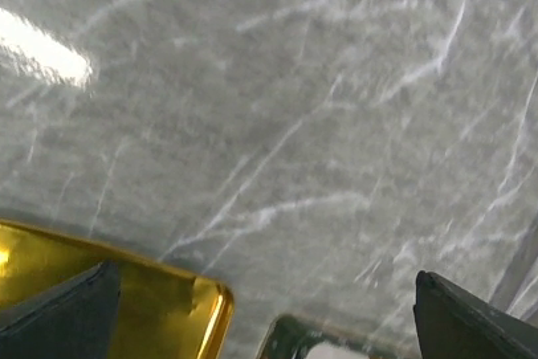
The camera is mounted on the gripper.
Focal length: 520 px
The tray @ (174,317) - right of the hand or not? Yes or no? No
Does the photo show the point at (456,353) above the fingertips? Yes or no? No
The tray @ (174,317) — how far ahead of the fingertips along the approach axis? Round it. 9 cm
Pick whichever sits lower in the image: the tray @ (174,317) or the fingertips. The tray @ (174,317)
